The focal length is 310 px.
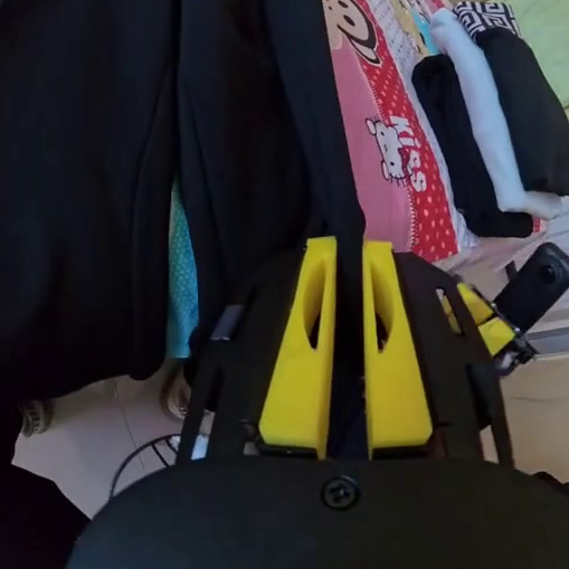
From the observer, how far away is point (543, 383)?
1.077 meters

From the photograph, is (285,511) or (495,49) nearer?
(285,511)

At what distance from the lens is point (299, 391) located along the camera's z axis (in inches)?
2.88

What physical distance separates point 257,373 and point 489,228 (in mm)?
506

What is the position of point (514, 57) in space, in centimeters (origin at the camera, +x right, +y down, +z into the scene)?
(34.5, -35.6, 31.7)

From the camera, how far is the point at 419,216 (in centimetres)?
35.0

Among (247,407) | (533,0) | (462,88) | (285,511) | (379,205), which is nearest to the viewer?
(285,511)

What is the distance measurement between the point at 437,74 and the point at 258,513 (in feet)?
2.053

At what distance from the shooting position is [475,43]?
34.4 cm

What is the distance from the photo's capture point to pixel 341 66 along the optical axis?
33.3 cm

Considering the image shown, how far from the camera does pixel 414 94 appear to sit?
447mm

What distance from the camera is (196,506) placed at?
0.168 ft

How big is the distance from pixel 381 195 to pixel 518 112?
0.293 m

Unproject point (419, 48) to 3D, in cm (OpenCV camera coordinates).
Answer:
(27.6, -52.1, 52.3)

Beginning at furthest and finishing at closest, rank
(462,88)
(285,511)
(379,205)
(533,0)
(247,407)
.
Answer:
(533,0), (462,88), (379,205), (247,407), (285,511)

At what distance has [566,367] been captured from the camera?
1.092m

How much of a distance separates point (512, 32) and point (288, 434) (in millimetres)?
612

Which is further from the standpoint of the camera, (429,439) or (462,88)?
(462,88)

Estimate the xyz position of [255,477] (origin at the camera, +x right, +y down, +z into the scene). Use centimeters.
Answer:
(-0.7, 3.6, 5.4)

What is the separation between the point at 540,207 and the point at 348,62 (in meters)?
0.390

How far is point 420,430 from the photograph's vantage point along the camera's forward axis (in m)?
0.061

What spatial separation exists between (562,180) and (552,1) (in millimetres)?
2073

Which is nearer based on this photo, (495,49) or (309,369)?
(309,369)
